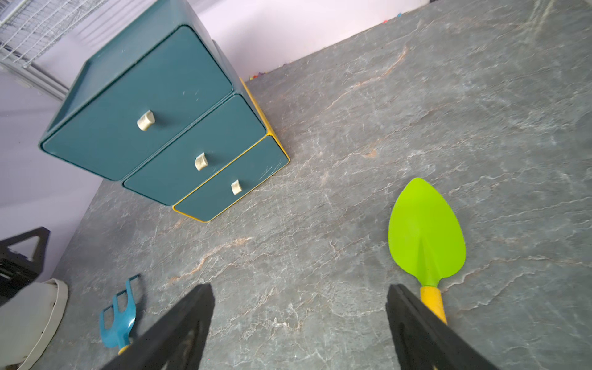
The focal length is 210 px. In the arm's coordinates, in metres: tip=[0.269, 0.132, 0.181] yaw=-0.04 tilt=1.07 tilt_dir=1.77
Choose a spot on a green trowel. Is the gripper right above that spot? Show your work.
Green trowel: at (426, 233)
Spot straight below the gripper: (359, 312)
Error right in the picture ≈ 0.084 m
Error up in the picture ≈ 0.069 m
Picture right, in the arm's axes = (cos(yaw), sin(yaw)) = (cos(-0.04), sin(-0.04)) = (0.999, -0.040)
Picture up, in the arm's axes = (-sin(yaw), cos(yaw)) = (0.040, 0.999)
Move = error right * picture right + error up * picture up = 0.084 * (0.999, -0.040) + 0.069 * (0.040, 0.999) = (0.087, 0.066) m
New position = tip + move = (0.269, 0.132) + (0.087, 0.066) = (0.356, 0.198) m
Length of the move = sqrt(0.087^2 + 0.066^2) = 0.109 m
Lined up (within 0.02 m)? 0.109 >= 0.02, so no
